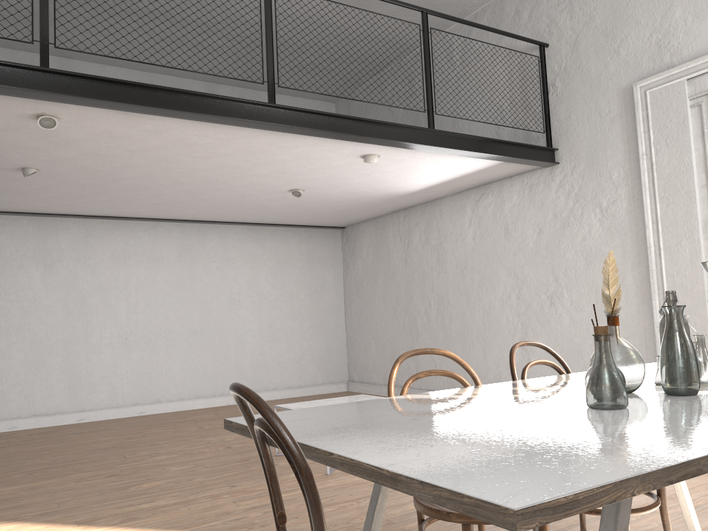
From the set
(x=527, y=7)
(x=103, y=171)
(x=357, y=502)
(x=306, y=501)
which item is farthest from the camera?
(x=527, y=7)

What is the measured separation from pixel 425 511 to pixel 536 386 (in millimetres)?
574

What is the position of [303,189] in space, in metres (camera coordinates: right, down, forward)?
(-0.54, -0.87, 6.52)

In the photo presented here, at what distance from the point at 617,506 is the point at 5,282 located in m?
7.36

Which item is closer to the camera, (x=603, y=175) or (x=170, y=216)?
(x=603, y=175)

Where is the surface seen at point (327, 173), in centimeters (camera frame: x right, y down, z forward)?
(-26, -93, 591)

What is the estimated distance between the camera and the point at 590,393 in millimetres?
1579

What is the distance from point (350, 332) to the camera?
362 inches

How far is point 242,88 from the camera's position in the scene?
8777 millimetres

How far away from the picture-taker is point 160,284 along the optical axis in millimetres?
7904

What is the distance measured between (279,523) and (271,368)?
729 cm

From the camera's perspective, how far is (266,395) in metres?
8.50

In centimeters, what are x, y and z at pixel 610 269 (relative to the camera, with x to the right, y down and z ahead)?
(81, 0, 194)

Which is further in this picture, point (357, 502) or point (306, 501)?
point (357, 502)

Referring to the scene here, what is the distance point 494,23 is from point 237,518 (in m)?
5.66

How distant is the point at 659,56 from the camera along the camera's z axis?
5047 millimetres

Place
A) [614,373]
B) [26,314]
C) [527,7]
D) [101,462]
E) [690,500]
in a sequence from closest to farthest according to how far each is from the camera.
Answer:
1. [614,373]
2. [690,500]
3. [101,462]
4. [527,7]
5. [26,314]

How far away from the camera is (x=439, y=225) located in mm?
7431

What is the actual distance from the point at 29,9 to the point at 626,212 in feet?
20.5

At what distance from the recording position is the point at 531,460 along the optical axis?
3.48ft

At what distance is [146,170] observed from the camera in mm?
5451

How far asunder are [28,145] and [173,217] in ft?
10.6

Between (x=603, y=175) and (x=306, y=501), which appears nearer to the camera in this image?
(x=306, y=501)
